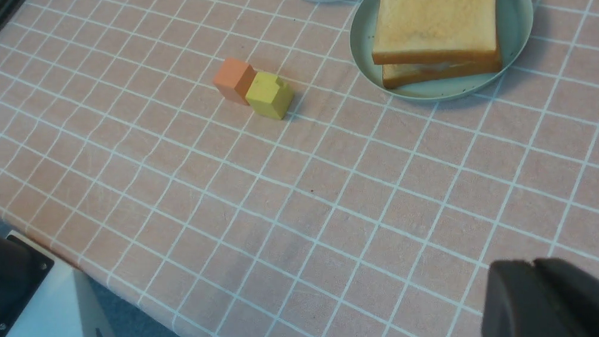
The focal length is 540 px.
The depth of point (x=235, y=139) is 620 millimeters.
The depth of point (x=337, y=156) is 565 millimeters.
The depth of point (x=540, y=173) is 487 millimeters.
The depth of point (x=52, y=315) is 574 millimeters.
